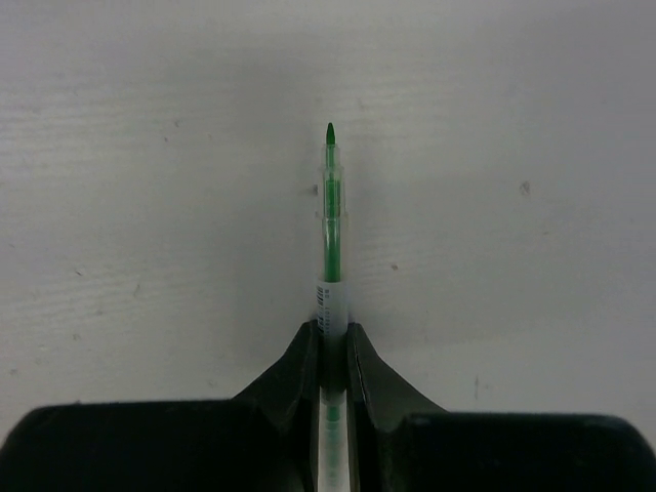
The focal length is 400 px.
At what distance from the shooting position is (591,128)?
0.141 metres

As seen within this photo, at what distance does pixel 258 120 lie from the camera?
0.126 m

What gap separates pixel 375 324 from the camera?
15.5cm

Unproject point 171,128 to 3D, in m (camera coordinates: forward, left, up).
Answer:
(0.124, 0.051, 0.038)

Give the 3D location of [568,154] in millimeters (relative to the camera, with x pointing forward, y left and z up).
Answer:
(143, -83, 35)

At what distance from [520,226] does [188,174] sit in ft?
0.390

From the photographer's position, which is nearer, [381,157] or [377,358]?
[377,358]

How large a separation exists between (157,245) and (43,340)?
0.055 m

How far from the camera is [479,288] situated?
0.511 ft

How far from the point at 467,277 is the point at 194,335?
105 mm

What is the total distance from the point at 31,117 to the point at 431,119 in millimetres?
123

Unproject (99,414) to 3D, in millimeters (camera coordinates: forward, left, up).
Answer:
(35, 21, -14)

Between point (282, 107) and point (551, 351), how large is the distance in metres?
0.146

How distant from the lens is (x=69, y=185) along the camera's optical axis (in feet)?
0.411

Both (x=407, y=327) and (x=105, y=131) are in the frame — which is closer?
(x=105, y=131)

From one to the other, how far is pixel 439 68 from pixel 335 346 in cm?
9.6

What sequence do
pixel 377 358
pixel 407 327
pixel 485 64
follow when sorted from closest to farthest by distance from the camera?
pixel 377 358 → pixel 485 64 → pixel 407 327

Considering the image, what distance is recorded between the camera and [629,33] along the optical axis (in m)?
0.132

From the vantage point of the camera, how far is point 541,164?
0.468ft

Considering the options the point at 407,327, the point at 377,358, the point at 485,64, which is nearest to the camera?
the point at 377,358

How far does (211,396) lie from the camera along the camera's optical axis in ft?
0.513

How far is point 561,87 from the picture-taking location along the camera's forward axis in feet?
0.442

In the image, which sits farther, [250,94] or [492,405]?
[492,405]
